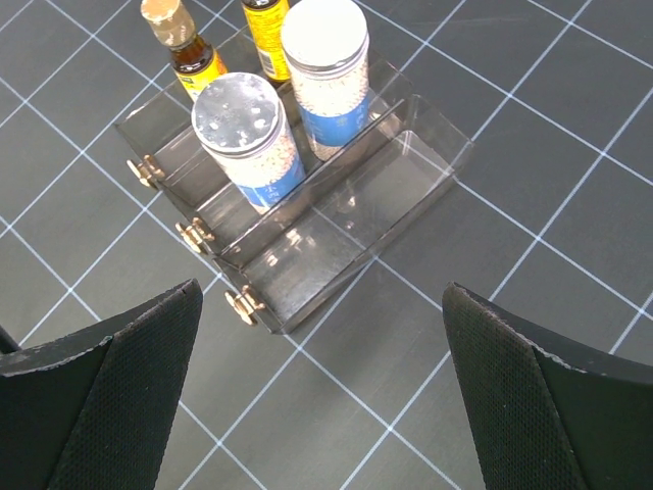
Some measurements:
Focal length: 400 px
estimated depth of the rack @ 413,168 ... 39.0 cm
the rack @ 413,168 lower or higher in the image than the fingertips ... higher
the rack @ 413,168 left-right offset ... right by 8.5 cm
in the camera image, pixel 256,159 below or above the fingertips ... above
